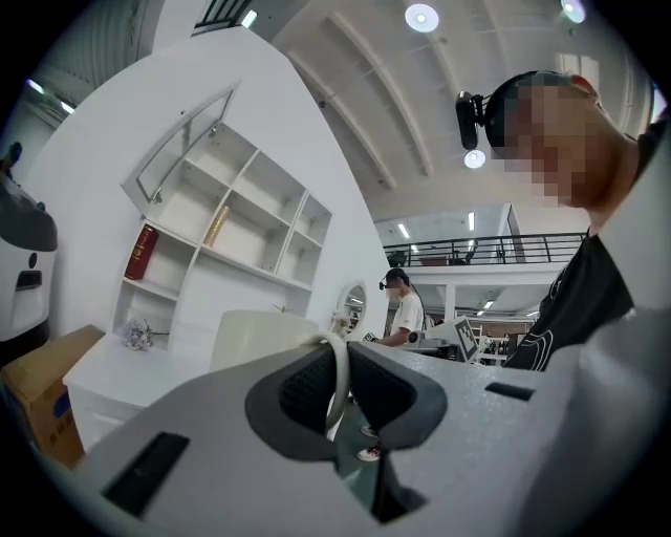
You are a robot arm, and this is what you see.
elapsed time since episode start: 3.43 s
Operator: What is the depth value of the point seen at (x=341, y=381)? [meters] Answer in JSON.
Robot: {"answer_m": 0.09}
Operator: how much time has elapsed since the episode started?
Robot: 3.43 s have elapsed since the episode started.
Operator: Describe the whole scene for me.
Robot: A fisheye view from a gripper shows its two dark jaws around a white curved handle-like piece, in a bright white indoor space. On the left there's a wall-mounted white shelf unit with a few books, a cardboard box and part of a white and dark machine. On the right a person in a dark top wears a head-mounted device, and another person in a white shirt and cap stands further back near a railing-lined upper level.
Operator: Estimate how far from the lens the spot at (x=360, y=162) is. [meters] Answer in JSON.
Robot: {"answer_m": 4.42}
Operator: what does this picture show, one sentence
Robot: A wrist-camera view of dark gripper jaws around a white curved piece, with white shelving on the left and two people in a large white indoor space.
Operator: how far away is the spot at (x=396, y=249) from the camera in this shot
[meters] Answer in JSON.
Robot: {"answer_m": 5.23}
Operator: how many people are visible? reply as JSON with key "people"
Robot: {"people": 2}
